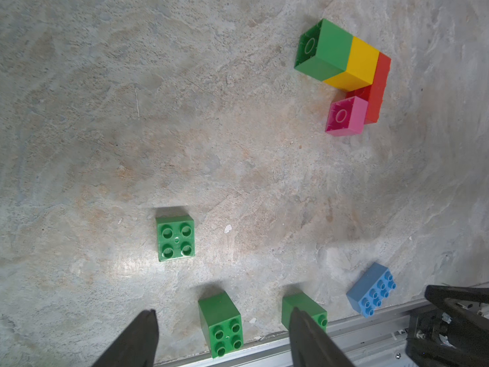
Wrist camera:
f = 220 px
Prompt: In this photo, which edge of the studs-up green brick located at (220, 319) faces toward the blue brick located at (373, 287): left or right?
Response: right

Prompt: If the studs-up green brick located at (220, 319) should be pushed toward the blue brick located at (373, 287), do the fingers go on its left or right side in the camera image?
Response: left

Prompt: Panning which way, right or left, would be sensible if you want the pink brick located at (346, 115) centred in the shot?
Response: right

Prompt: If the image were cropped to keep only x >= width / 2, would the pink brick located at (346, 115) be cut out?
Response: no

